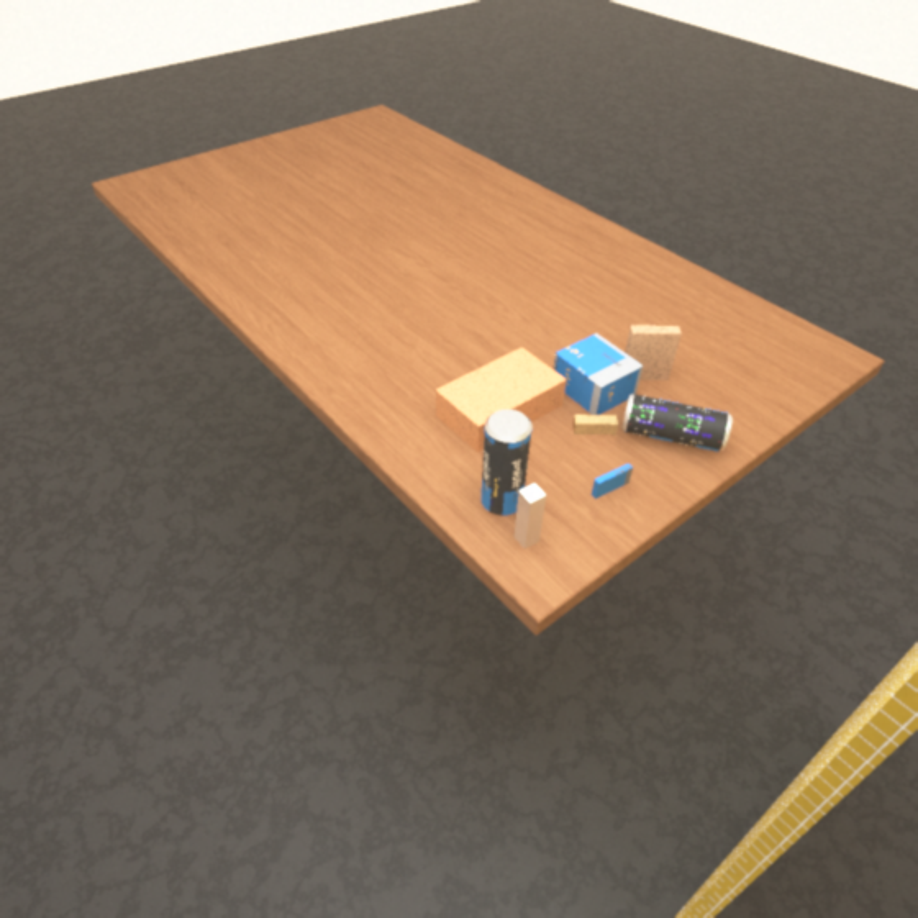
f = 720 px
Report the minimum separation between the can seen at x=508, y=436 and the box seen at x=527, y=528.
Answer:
0.03 m
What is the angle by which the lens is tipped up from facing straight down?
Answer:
44°
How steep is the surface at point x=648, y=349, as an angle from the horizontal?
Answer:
90°
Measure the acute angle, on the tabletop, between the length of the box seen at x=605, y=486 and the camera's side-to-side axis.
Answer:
31°
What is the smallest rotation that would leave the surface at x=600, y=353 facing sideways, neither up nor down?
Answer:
90°
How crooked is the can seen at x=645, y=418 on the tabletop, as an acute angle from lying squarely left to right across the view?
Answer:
17°
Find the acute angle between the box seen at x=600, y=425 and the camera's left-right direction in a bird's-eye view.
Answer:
1°
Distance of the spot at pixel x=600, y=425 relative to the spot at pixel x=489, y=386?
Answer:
0.16 m
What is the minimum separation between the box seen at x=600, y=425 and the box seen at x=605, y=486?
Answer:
0.08 m
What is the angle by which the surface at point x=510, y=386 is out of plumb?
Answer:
90°
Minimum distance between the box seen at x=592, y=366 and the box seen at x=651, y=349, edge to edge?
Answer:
0.01 m
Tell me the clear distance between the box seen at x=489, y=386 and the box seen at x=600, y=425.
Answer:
0.04 m
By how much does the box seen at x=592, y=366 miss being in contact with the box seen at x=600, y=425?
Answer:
0.02 m
